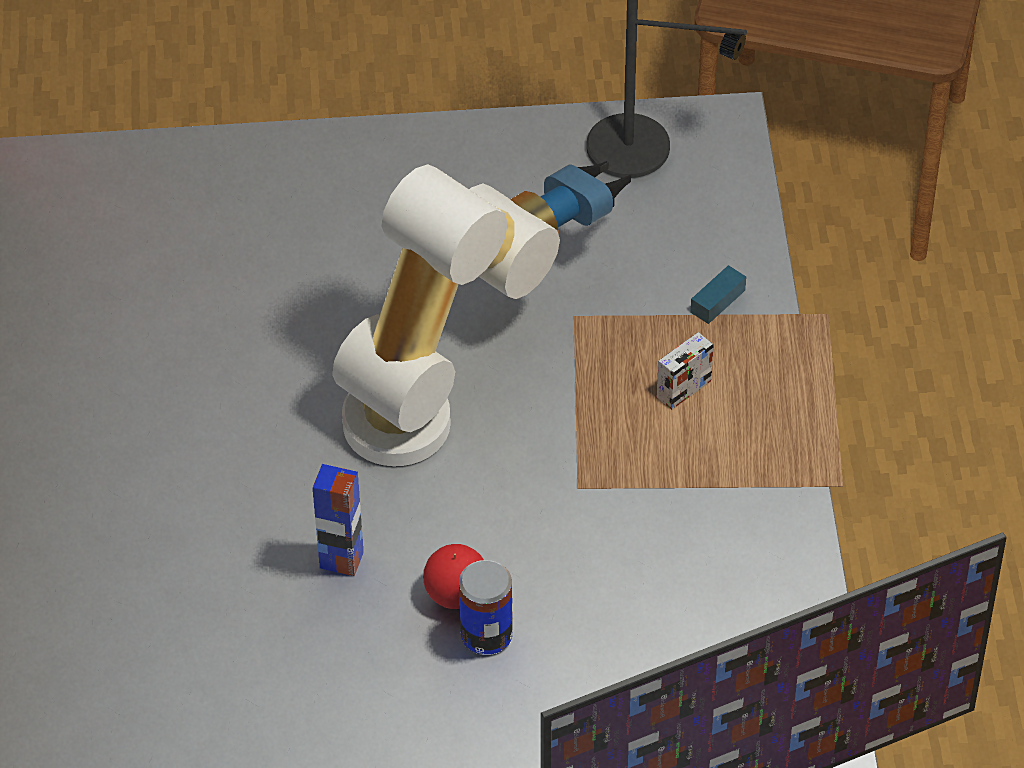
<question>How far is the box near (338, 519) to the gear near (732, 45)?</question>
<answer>That's roughly 0.85 m.</answer>
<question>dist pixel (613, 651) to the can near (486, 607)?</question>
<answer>0.19 m or so.</answer>
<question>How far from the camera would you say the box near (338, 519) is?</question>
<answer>Roughly 4.13 m from the viewpoint.</answer>
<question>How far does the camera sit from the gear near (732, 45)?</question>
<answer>4.39 m from the camera.</answer>
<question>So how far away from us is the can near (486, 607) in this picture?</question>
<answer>Maybe 4.05 m.</answer>
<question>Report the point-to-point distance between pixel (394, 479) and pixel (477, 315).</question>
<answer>Just about 0.30 m.</answer>
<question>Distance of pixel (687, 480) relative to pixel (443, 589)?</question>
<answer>Straight line: 0.39 m.</answer>
